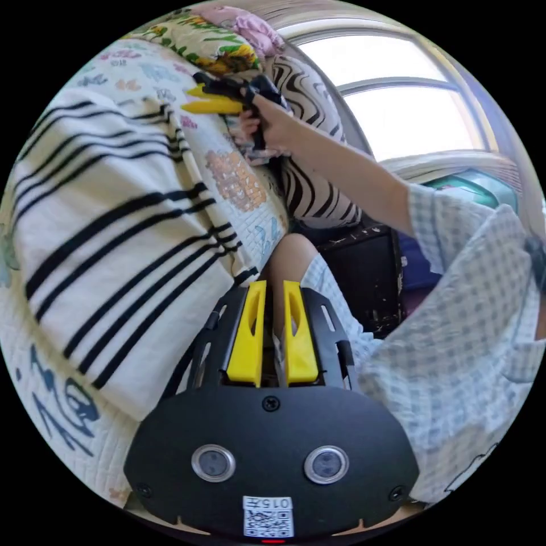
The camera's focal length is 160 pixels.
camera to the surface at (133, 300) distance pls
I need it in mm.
57
